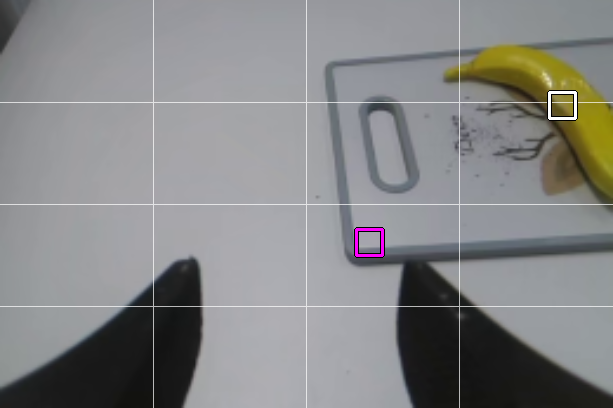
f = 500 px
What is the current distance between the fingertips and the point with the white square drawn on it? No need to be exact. 379 millimeters
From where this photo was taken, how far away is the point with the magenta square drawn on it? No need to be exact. 378 millimeters
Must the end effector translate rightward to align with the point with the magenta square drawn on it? Yes
